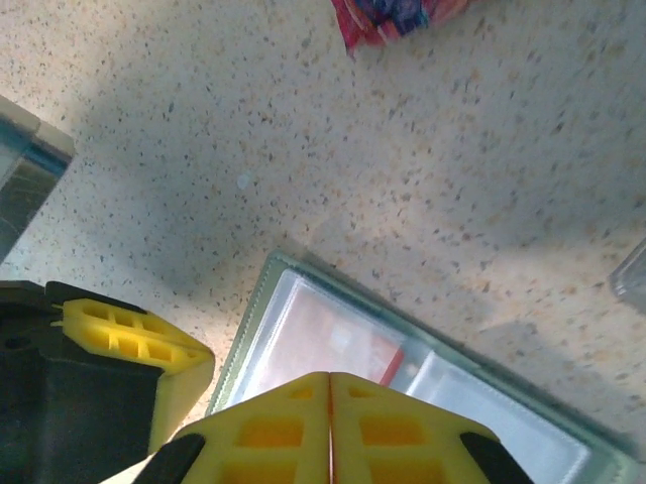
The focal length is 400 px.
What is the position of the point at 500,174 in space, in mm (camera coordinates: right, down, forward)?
(67, -27, 149)

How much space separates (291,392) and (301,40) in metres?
0.160

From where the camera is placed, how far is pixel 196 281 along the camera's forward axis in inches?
8.46

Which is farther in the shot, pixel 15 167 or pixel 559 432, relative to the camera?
pixel 559 432

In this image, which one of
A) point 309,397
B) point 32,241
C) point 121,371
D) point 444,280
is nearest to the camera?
point 309,397

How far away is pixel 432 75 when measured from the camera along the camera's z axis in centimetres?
15.7

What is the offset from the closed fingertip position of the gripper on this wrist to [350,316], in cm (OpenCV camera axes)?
(1.0, -0.5, 7.5)

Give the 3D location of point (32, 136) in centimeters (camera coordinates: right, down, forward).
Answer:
(-7.1, -2.7, 9.5)

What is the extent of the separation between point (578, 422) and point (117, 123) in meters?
0.272

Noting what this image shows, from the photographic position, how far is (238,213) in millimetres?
201

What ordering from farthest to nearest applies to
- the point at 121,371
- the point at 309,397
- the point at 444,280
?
1. the point at 444,280
2. the point at 121,371
3. the point at 309,397

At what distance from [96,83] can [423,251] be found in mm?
222

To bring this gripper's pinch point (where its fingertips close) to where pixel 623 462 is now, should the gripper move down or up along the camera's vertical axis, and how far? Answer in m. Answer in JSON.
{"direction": "down", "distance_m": 0.039}

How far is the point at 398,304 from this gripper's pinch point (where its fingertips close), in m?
0.082

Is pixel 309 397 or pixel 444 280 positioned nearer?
pixel 309 397

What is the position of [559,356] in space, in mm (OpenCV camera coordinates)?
(86, 41, 144)

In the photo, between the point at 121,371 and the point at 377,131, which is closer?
the point at 121,371

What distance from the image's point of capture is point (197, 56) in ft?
0.678

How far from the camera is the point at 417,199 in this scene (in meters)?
0.163

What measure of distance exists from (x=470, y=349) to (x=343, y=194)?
0.275 ft

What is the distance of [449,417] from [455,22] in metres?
0.147

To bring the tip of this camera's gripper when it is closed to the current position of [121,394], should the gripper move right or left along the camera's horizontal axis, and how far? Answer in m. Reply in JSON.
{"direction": "left", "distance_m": 0.068}

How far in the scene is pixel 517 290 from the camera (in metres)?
0.149

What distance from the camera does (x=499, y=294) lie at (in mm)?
152

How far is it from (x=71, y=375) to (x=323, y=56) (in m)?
0.157

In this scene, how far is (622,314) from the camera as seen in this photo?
135 mm

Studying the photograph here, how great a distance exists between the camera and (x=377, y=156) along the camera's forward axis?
0.554 feet
